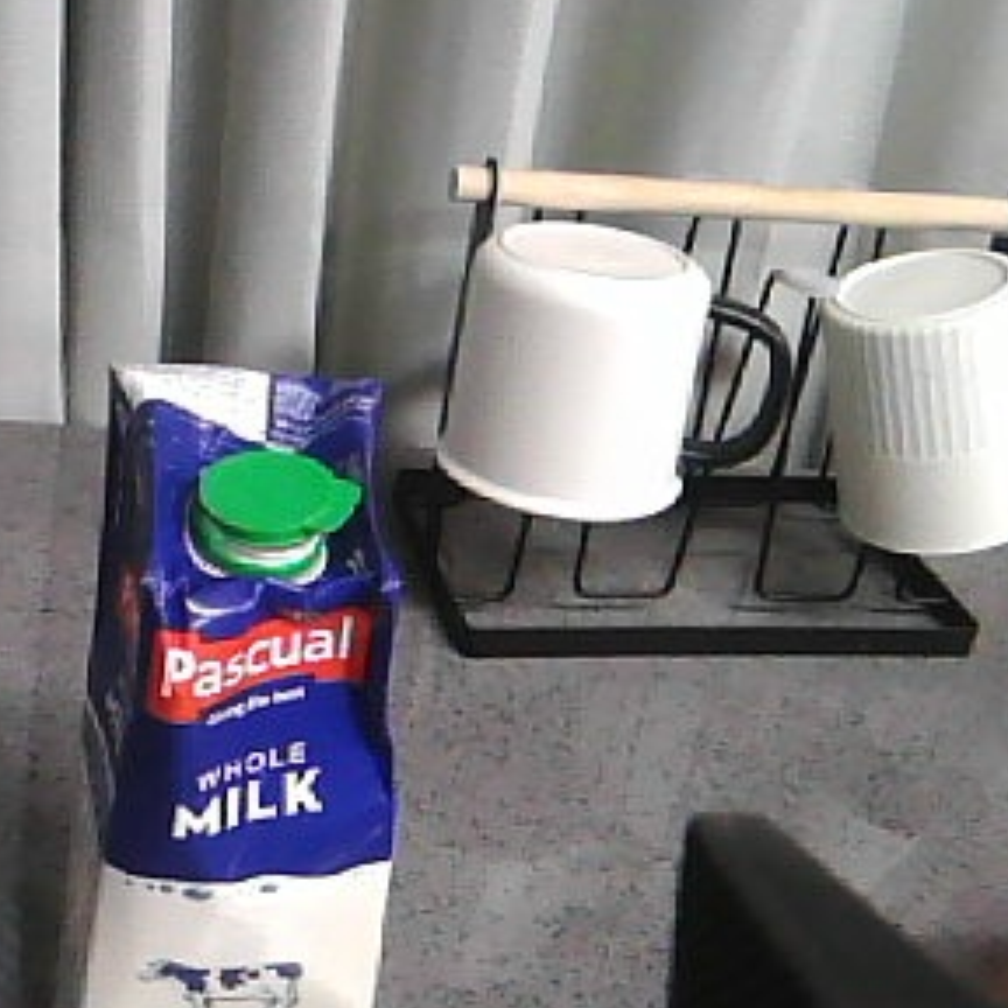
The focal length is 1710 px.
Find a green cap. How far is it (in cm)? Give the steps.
Pixel: (271, 502)
Opposite edges: (201, 501), (339, 523)
Apparent size = √((339 − 201)² + (523 − 501)²) = 140 px
Physical size ≈ 3.0 cm
Depth = focal length × physical size / apparent size = 1710 × 3.0 / 140 = 36.6 cm
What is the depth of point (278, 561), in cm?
36.7
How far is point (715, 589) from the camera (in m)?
0.740
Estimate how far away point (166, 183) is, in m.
0.764
